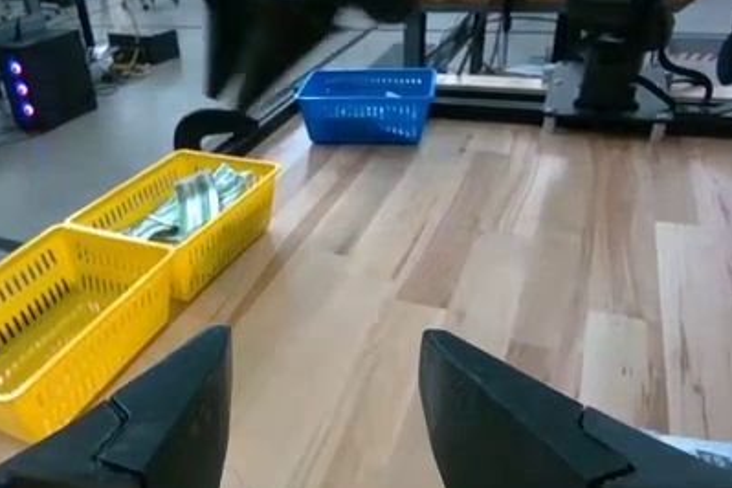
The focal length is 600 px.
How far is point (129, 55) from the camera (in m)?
4.454
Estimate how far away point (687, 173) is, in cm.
56.6
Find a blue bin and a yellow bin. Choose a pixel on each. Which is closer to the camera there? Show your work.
Blue bin: at (362, 103), depth ≈ 65.9 cm
Yellow bin: at (24, 345), depth ≈ 42.1 cm
Depths: 42.1 < 65.9
Closer to the camera: yellow bin
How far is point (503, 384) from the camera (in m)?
0.081
